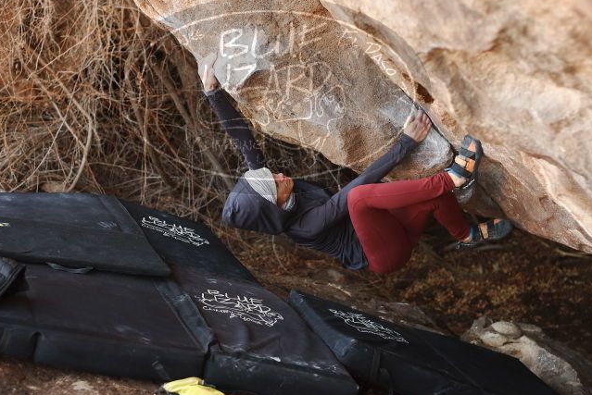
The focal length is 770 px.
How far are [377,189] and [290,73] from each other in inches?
23.0

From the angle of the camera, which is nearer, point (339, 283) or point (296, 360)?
point (296, 360)

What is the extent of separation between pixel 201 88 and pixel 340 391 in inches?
96.3

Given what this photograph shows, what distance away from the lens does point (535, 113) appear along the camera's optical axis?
6.41ft

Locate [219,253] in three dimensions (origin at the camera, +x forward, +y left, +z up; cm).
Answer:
(344, 35, -25)

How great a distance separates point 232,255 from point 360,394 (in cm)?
110

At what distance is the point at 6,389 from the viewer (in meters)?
2.12

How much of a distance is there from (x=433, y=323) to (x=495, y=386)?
1.24 meters

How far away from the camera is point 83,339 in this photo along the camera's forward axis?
2234 mm

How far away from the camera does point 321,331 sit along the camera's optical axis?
2.83 meters

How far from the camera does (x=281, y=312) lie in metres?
2.93

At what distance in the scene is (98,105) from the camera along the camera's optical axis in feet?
15.0

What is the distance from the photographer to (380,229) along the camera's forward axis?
3.13 m

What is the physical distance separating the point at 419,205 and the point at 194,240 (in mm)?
1041

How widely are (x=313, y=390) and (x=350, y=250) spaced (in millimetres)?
963

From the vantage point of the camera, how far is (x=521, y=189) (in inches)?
121

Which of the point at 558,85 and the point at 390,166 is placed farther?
the point at 390,166

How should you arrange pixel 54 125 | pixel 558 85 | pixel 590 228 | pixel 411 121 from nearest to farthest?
pixel 558 85
pixel 590 228
pixel 411 121
pixel 54 125

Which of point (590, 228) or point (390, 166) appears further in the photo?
point (390, 166)

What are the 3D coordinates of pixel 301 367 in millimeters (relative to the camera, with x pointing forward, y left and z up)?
(2468, -18, -549)

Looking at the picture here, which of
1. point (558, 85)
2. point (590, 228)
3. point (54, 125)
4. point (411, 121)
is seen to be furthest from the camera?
point (54, 125)

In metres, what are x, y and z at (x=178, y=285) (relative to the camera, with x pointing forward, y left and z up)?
(2.84, 0.44, -0.33)

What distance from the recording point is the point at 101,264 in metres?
2.71
